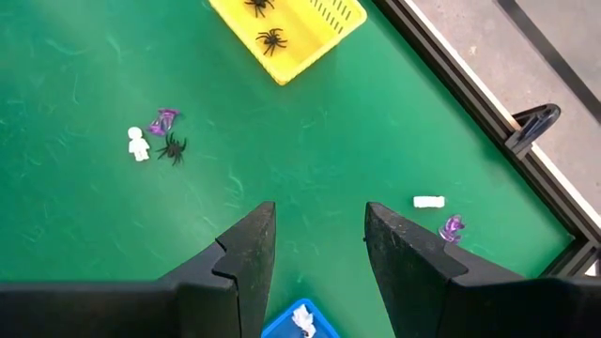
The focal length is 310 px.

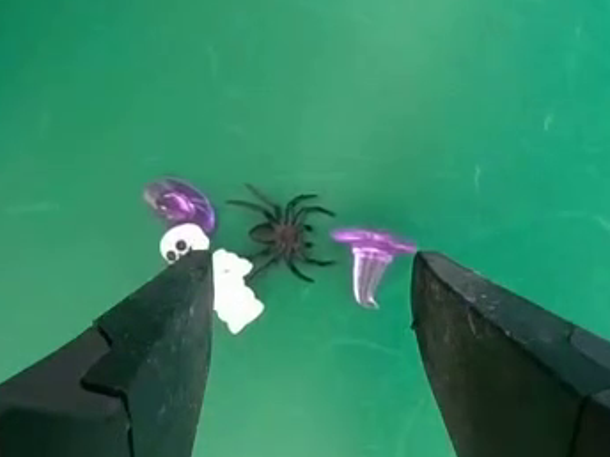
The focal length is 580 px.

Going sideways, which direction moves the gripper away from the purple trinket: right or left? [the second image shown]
right
